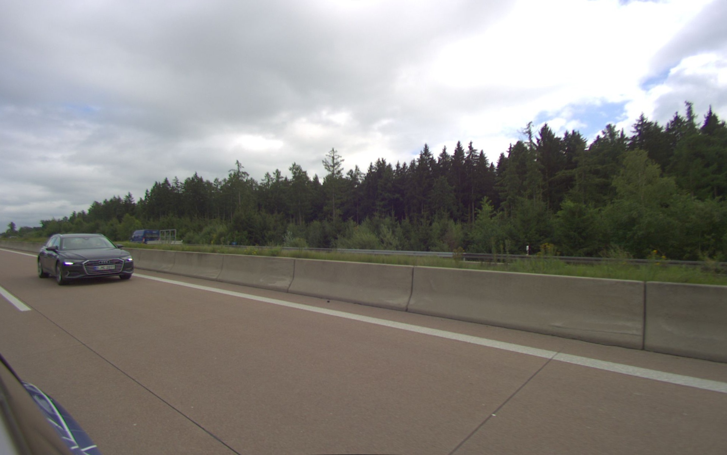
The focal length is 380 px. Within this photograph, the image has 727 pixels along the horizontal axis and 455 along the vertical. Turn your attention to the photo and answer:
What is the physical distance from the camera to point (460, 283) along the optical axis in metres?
6.39

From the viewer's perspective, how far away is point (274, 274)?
982 centimetres

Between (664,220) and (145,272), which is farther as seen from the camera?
(664,220)

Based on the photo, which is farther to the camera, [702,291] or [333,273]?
[333,273]

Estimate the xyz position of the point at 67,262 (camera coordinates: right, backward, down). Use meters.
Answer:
(-10.70, -13.93, 1.31)

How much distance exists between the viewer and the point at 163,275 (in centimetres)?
1373

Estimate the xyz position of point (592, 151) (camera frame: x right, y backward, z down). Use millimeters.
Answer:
(44538, -71824, -13798)

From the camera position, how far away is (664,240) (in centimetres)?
3247

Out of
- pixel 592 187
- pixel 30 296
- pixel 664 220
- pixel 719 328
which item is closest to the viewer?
pixel 719 328

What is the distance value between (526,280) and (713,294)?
2062 millimetres

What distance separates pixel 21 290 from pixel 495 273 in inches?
480

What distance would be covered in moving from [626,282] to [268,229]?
74.5 m

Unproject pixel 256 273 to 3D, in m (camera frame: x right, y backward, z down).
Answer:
(-2.78, -10.35, 1.26)

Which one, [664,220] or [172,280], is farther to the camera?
[664,220]

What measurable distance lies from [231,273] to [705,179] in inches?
2899

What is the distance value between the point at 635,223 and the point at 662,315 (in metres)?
34.1

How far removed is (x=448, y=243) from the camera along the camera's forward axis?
45765 mm

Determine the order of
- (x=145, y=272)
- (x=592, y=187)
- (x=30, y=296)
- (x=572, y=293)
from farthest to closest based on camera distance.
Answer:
(x=592, y=187) → (x=145, y=272) → (x=30, y=296) → (x=572, y=293)

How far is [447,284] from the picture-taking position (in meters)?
6.56

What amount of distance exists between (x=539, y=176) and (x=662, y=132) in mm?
32117

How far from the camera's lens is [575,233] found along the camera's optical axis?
34.6m

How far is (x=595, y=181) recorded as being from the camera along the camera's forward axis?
204ft

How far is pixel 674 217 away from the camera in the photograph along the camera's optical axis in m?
30.7
